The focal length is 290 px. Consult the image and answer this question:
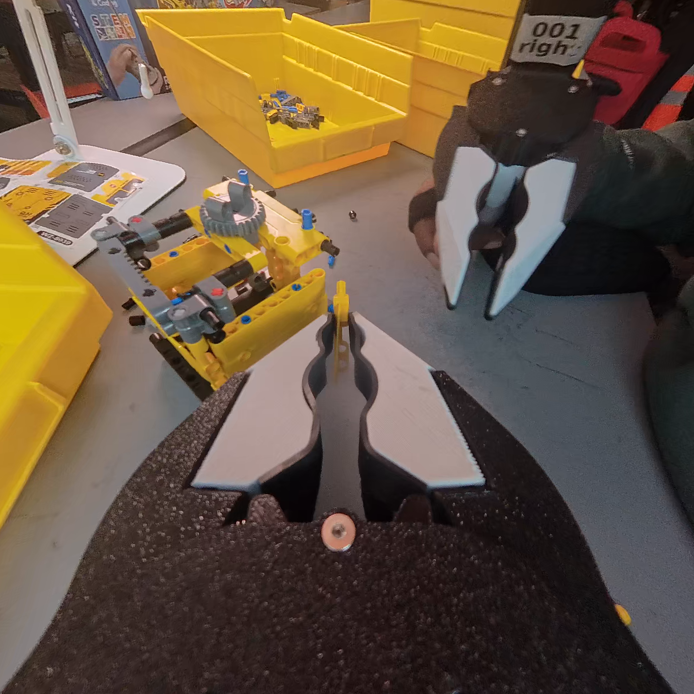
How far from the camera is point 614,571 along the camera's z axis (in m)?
0.154

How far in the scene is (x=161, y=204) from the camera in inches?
12.15

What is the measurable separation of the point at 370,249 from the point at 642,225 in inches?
11.08

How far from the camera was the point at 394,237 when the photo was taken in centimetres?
30.9

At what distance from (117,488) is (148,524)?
0.455ft

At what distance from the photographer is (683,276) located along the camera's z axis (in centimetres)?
29.7

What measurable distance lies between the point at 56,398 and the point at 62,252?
17.6 cm

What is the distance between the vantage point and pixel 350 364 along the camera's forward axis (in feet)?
0.701

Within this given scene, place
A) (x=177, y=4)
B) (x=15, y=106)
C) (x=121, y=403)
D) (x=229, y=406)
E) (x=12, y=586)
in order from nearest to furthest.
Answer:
(x=229, y=406)
(x=12, y=586)
(x=121, y=403)
(x=177, y=4)
(x=15, y=106)

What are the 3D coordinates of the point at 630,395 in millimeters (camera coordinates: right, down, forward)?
(209, 35, 218)

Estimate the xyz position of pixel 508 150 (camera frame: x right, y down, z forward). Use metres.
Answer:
(0.103, -0.125, 0.186)

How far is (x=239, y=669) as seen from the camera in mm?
38

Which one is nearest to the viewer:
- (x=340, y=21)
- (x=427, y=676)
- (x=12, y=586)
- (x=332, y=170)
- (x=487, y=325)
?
(x=427, y=676)

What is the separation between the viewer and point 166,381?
0.195 metres

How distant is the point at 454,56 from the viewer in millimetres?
487

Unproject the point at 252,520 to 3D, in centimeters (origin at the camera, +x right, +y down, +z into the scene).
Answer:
(-1.9, 3.4, 5.8)

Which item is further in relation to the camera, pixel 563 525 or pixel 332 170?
pixel 332 170

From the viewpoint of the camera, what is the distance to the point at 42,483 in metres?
0.156

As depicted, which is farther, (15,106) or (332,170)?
(15,106)

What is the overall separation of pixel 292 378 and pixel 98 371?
0.590 feet

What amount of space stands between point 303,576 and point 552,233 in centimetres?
19.4

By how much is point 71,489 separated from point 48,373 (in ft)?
0.207

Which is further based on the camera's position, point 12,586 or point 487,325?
point 487,325
